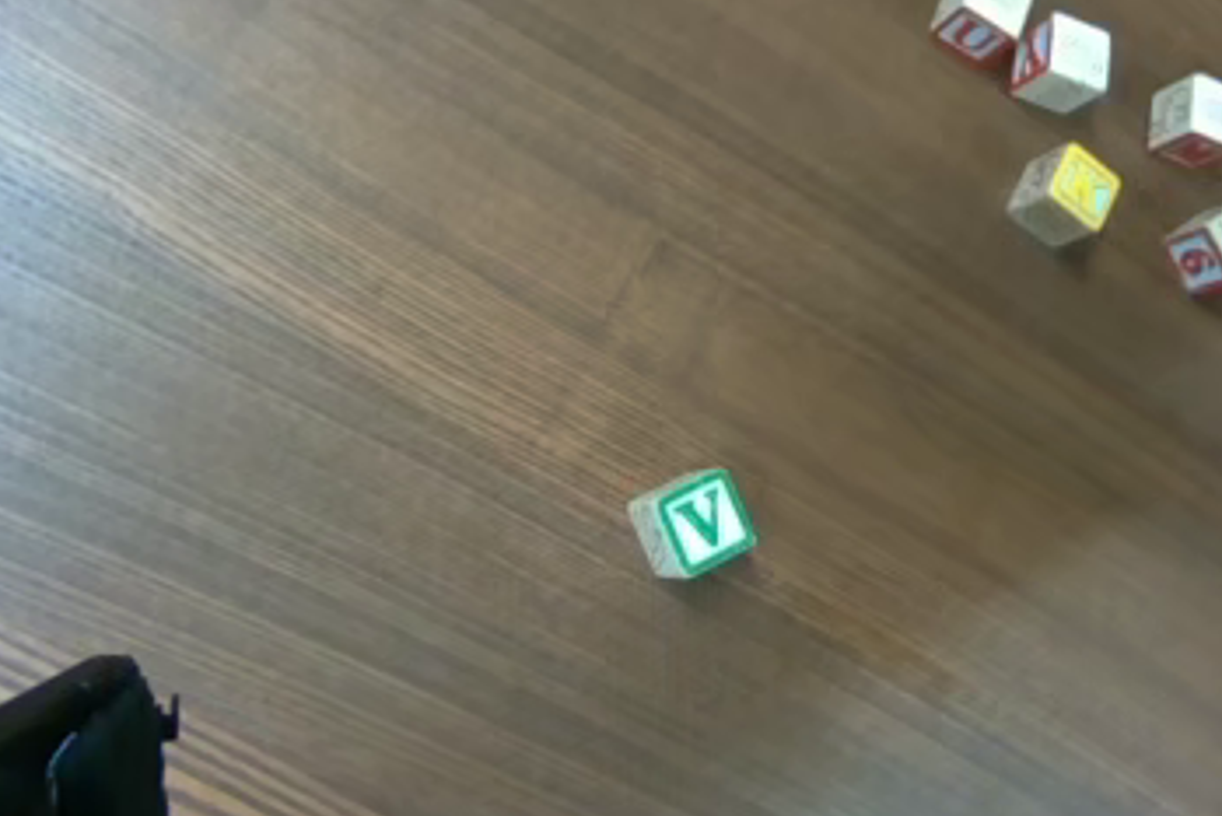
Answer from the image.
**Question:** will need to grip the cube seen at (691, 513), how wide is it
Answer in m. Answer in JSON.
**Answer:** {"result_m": 0.037}

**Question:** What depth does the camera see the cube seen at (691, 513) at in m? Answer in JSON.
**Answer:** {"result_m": 0.393}

